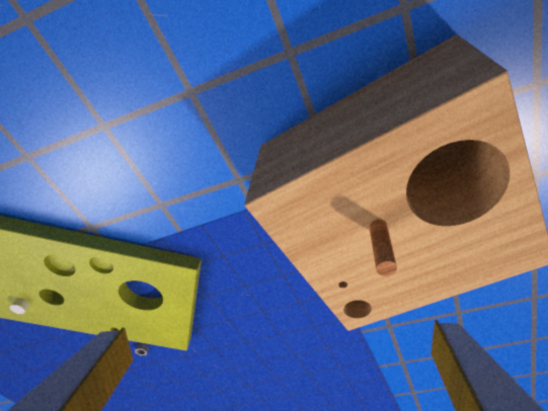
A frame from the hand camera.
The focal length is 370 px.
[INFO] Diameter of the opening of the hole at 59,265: 2 cm
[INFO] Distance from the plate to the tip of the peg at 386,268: 3 cm
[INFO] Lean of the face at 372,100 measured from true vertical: 0°
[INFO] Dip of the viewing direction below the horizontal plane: 55°
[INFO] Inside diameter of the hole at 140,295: 3 cm
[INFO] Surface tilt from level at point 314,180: 0°
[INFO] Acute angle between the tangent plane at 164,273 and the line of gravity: 90°
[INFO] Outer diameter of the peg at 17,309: 1 cm
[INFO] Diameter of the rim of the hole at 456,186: 4 cm
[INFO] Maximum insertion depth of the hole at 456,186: 5 cm
